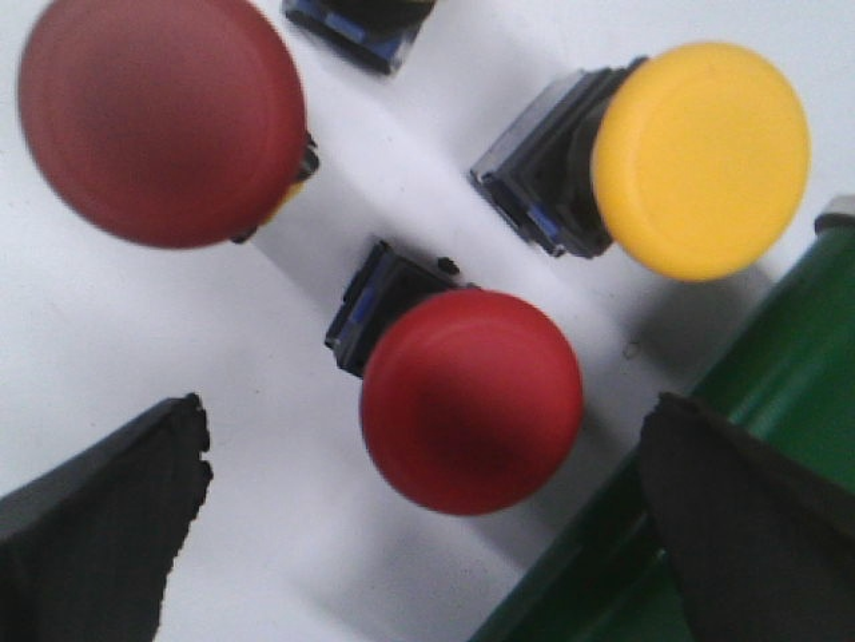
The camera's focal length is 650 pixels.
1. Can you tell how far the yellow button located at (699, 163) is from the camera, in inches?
4.2 in
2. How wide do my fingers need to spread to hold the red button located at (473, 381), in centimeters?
3.7 cm
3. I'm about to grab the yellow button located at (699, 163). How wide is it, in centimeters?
3.7 cm
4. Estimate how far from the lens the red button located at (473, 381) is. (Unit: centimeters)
10.6 cm
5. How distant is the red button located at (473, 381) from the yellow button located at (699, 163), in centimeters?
5.1 cm
